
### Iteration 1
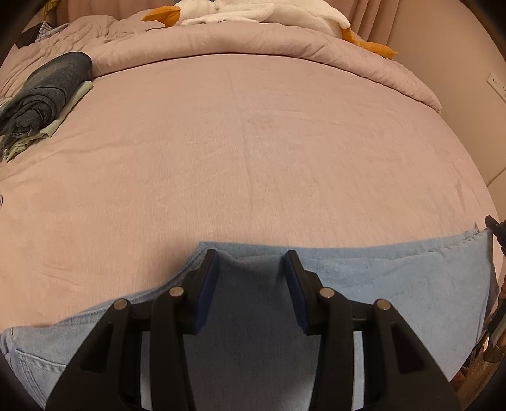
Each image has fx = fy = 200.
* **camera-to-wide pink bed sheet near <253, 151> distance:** 18.5 cm
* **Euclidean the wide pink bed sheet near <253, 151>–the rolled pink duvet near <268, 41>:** 36.8 cm
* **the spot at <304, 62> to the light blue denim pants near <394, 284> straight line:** 48.2 cm

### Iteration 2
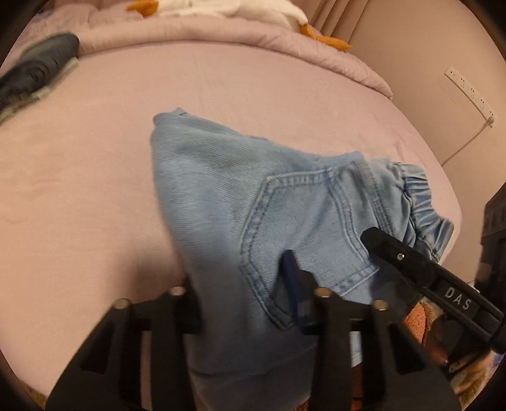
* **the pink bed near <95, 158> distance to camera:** 14.0 cm
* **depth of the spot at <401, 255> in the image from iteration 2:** 10.7 cm
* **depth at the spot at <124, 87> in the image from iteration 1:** 25.3 cm
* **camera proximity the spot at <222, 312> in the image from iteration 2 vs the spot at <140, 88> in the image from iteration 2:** the spot at <222, 312> in the image from iteration 2
